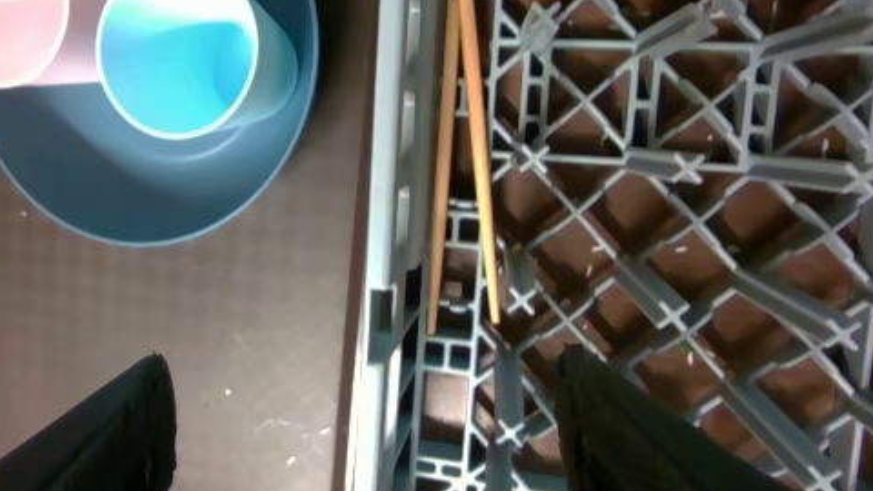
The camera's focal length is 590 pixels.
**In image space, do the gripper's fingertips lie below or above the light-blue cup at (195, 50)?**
Below.

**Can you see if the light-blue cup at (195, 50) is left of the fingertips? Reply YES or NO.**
YES.

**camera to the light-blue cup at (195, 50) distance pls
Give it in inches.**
12.4 inches.

